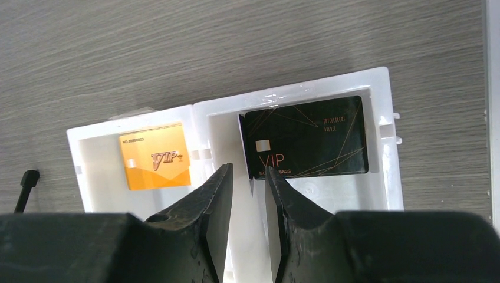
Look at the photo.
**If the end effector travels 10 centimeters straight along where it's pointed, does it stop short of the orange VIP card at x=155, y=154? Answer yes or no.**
no

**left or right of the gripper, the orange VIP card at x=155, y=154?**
left

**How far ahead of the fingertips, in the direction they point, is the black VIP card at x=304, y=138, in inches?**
about 1.6 inches

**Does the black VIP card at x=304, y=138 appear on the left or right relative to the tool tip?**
right

